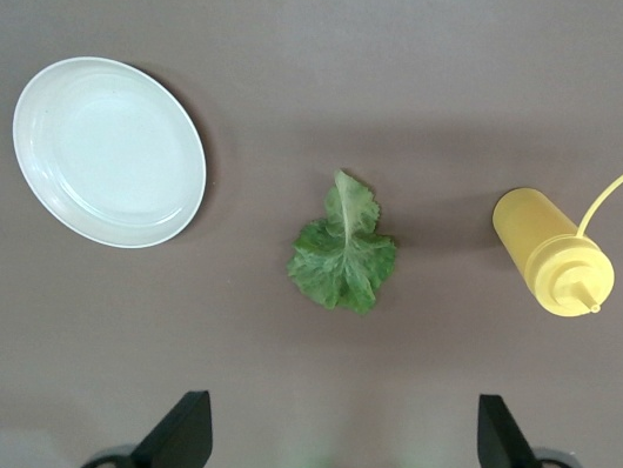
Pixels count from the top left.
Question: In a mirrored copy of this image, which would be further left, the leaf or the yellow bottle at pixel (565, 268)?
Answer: the yellow bottle

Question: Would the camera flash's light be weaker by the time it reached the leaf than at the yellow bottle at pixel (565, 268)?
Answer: yes

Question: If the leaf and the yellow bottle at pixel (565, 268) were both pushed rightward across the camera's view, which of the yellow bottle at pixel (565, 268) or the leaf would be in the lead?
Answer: the yellow bottle

